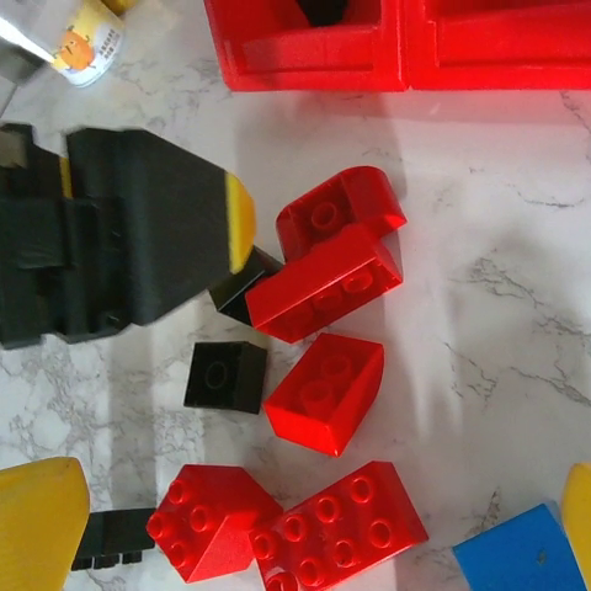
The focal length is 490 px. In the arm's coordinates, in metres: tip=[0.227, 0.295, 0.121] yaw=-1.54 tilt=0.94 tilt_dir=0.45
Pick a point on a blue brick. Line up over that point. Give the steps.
Blue brick: at (520, 554)
Going straight down, the gripper lands at: (469, 496)
Offset right in the picture ≈ 0.020 m
Offset up in the picture ≈ -0.017 m
Picture right, in the arm's axes = (cos(yaw), sin(yaw)) = (cos(-1.54), sin(-1.54)) = (0.031, -1.000)
Picture up, in the arm's axes = (-sin(yaw), cos(yaw)) = (1.000, 0.031)
Move = offset right · picture right + offset up · picture up = 0.020 · (0.031, -1.000) + (-0.017) · (1.000, 0.031) = (-0.016, -0.021) m
Target = tip + move = (0.227, 0.295) + (-0.016, -0.021) = (0.211, 0.274) m
Distance to move = √((-0.016)² + (-0.021)²) = 0.026 m
Lined up already (within 0.02 m)? 0.026 ≥ 0.02, so no
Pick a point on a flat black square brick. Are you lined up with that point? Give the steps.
Flat black square brick: at (227, 376)
Going straight down, the gripper lands at: (469, 496)
Offset right in the picture ≈ -0.100 m
Offset up in the picture ≈ 0.051 m
Picture right, in the arm's axes = (cos(yaw), sin(yaw)) = (cos(-1.54), sin(-1.54)) = (0.031, -1.000)
Picture up, in the arm's axes = (-sin(yaw), cos(yaw)) = (1.000, 0.031)
Move = offset right · picture right + offset up · picture up = -0.100 · (0.031, -1.000) + 0.051 · (1.000, 0.031) = (0.048, 0.102) m
Target = tip + move = (0.227, 0.295) + (0.048, 0.102) = (0.275, 0.397) m
Distance to move = √(0.048² + 0.102²) = 0.113 m
Lined up (within 0.02 m)? 0.113 ≥ 0.02, so no
